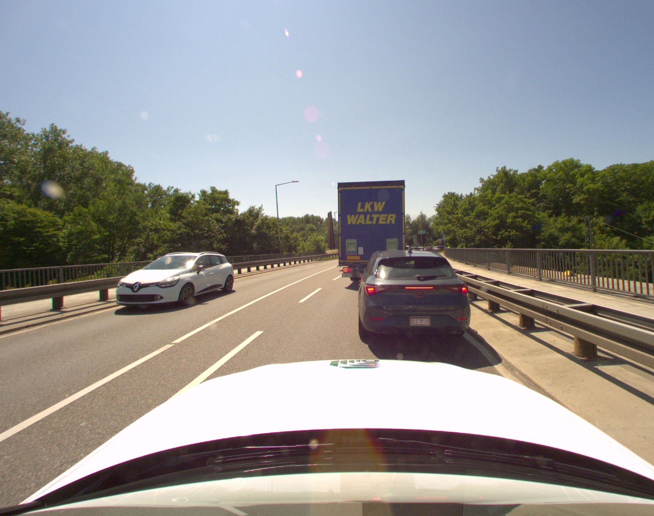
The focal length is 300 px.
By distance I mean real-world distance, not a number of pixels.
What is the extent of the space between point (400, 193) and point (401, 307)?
25.9 feet

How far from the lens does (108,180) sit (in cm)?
6053

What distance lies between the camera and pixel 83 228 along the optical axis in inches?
1606

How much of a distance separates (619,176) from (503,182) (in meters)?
19.4

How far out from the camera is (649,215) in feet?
150

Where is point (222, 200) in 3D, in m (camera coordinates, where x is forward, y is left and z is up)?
(34.33, 11.45, 6.36)

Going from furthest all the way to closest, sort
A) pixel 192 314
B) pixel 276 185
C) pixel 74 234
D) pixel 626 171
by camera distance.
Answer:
pixel 626 171 → pixel 74 234 → pixel 276 185 → pixel 192 314

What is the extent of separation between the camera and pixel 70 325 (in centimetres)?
694

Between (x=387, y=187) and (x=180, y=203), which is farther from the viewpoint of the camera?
(x=180, y=203)

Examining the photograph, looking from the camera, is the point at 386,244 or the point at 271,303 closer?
the point at 271,303

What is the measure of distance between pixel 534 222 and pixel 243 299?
172ft

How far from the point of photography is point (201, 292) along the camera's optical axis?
9550 millimetres

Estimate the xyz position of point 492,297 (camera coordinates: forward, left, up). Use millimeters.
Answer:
(5262, -2998, -712)

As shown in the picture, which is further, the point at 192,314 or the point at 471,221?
the point at 471,221

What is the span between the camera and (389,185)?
11.3 metres

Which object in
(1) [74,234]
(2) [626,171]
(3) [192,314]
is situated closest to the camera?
(3) [192,314]

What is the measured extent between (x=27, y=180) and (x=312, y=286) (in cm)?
6221

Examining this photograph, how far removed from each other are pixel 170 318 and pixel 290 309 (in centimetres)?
270

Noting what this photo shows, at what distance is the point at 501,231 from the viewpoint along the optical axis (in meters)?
41.2

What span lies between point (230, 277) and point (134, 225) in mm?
36355

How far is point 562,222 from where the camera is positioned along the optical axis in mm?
41283

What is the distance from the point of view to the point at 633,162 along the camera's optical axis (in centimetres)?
4963

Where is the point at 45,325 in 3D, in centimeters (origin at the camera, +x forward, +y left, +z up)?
(691, 585, -138)
